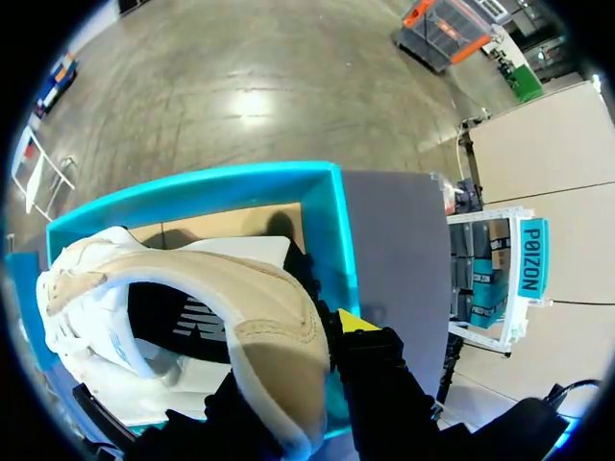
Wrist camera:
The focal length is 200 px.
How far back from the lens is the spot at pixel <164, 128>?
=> About 86.6 centimetres.
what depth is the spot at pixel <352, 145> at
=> Approximately 120.7 centimetres.
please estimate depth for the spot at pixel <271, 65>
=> Estimated at 106.0 centimetres.
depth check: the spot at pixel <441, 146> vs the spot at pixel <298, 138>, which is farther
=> The spot at pixel <441, 146>.
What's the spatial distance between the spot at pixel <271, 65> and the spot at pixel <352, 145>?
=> Roughly 88.6 centimetres in a straight line.
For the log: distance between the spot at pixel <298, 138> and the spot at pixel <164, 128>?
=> I'd say 90.6 centimetres.
